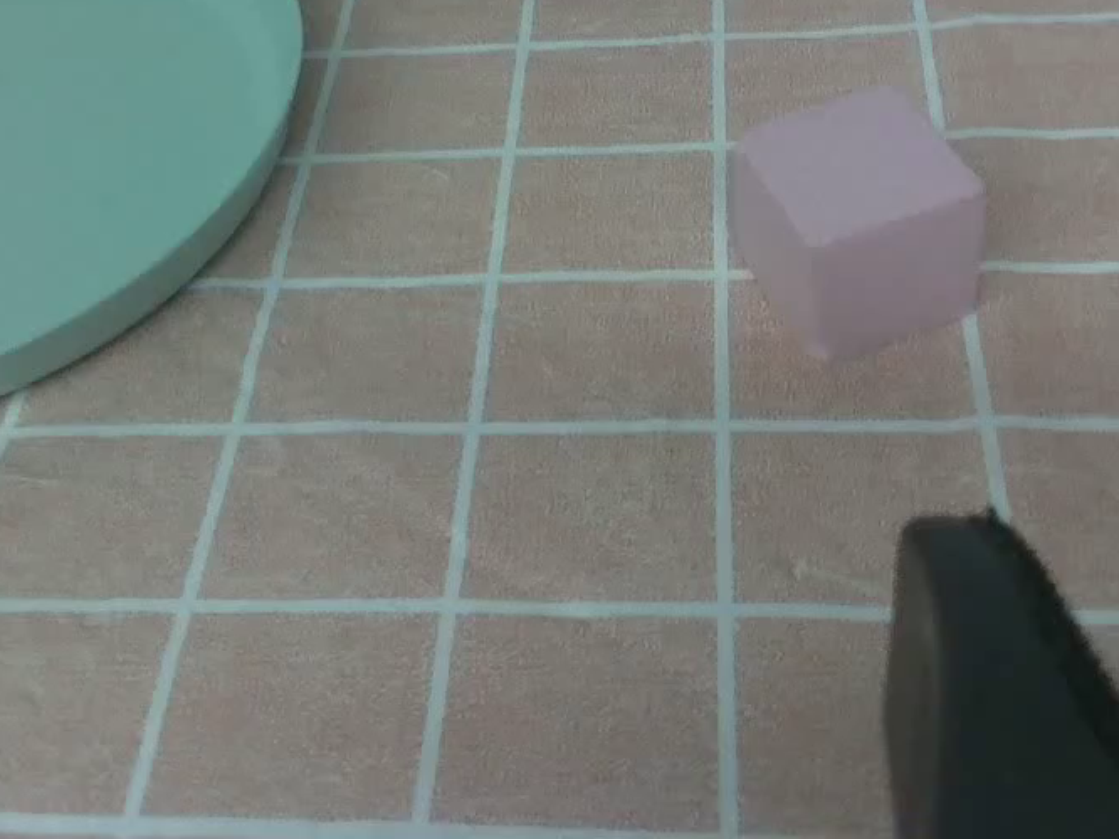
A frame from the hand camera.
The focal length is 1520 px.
### Looking at the pink cube, how wide is it?
[A] 0.470 meters [B] 0.050 meters [C] 0.222 meters [D] 0.105 meters
B

### Work out how far the pink cube is from the camera's viewpoint.
[A] 0.456 meters [B] 0.162 meters [C] 0.764 meters [D] 0.272 meters
D

